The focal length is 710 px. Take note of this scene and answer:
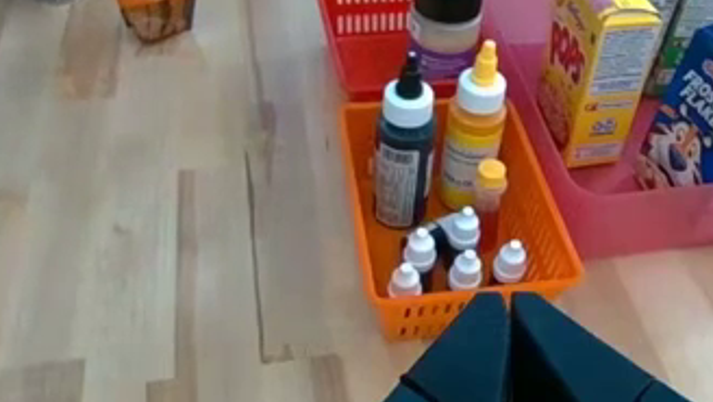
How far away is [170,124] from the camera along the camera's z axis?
515 mm

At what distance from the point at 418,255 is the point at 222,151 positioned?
0.179 m

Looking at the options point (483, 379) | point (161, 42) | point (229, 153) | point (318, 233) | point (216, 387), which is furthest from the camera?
point (161, 42)

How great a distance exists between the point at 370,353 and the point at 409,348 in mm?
22

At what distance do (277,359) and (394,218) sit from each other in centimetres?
11.0

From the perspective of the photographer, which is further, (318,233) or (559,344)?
(318,233)

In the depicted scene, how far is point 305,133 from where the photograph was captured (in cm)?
51.1

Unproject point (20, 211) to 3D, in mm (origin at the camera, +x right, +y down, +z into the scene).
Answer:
(-202, 7, 458)

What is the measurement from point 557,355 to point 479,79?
1.070 ft

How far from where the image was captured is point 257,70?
558 mm

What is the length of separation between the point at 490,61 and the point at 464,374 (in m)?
0.334

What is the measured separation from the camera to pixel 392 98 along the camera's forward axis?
0.386 metres

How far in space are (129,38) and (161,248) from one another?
0.221 metres

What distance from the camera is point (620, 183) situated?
48.0 centimetres

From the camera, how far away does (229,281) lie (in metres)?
0.423

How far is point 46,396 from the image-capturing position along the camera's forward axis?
0.374m

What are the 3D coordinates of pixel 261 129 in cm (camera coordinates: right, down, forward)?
(-6.5, -5.0, 51.3)

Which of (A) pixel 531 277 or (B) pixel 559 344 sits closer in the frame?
(B) pixel 559 344

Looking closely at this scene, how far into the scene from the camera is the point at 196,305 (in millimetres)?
412

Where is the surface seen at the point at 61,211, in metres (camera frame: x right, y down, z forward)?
(-0.178, 0.007, 0.458)

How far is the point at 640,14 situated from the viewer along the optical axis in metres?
0.399

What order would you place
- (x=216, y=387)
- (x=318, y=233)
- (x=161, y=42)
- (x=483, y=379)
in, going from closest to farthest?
1. (x=483, y=379)
2. (x=216, y=387)
3. (x=318, y=233)
4. (x=161, y=42)

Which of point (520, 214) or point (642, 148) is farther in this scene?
point (642, 148)
